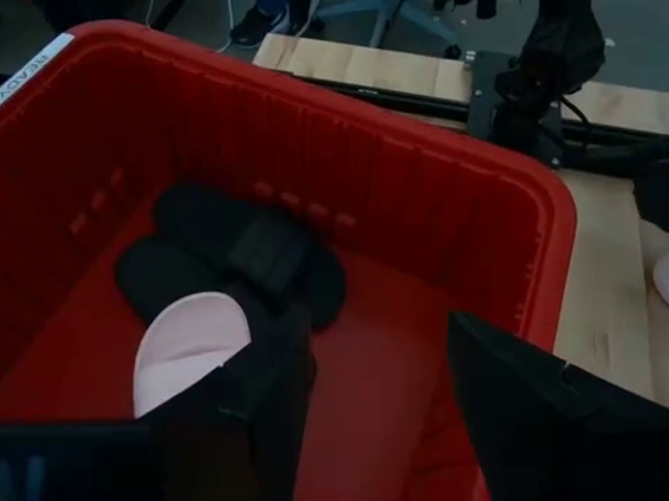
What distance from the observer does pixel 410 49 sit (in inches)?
82.52

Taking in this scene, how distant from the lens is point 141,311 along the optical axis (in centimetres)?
45.1

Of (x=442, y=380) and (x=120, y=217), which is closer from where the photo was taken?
(x=442, y=380)

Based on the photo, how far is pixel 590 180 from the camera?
23.31 inches

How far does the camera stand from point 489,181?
0.346 meters

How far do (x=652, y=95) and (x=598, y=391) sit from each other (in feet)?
2.607

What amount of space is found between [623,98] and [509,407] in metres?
0.764

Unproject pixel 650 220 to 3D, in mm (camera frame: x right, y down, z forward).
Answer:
(297, -28, 418)

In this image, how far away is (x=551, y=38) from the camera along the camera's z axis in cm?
47.0

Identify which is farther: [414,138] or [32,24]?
[32,24]

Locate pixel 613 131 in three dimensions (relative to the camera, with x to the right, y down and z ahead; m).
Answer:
(0.385, -0.164, 0.614)

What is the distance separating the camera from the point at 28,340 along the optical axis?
0.447 m

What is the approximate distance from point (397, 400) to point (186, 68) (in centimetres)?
36.1

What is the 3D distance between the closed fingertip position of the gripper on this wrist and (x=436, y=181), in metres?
0.281

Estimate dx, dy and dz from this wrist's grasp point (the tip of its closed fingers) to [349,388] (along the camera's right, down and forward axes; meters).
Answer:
(0.003, 0.116, 0.331)

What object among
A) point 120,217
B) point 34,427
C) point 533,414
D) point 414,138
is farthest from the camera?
point 120,217

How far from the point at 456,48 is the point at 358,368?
6.628ft

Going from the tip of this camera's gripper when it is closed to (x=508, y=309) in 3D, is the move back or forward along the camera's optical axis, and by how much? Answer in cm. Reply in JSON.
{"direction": "forward", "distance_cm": 20.9}

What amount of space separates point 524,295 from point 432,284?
0.650ft

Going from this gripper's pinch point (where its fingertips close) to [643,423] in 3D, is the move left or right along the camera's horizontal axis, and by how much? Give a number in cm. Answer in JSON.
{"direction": "right", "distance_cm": 2.8}

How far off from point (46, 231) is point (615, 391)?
18.64 inches

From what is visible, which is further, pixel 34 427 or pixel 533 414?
pixel 533 414

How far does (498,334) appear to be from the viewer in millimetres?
90

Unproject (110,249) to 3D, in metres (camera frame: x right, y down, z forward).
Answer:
(-0.251, -0.001, 0.507)

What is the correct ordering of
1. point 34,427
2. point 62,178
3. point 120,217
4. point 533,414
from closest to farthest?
point 34,427, point 533,414, point 62,178, point 120,217

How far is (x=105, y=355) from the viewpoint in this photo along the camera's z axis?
446mm

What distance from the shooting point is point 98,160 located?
0.454 meters
